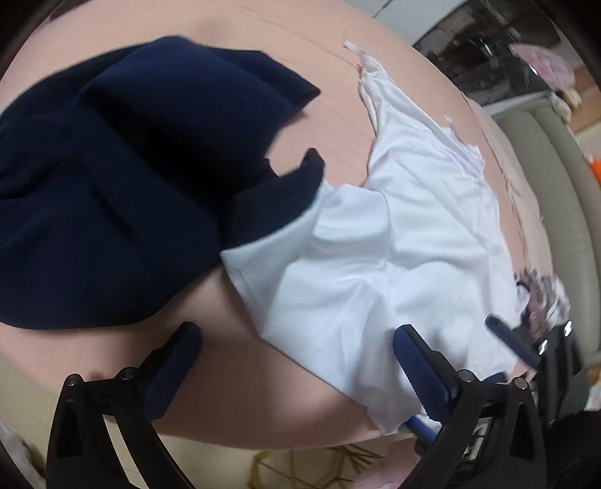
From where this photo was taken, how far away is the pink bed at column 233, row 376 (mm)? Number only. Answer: 101
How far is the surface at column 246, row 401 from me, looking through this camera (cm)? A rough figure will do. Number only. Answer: 10
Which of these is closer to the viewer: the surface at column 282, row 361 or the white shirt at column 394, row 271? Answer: surface at column 282, row 361
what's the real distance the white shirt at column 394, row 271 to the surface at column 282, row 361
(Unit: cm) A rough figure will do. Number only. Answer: 9
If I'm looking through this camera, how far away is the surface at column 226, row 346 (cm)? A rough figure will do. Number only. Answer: 10
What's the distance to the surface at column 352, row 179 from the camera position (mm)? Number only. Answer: 161
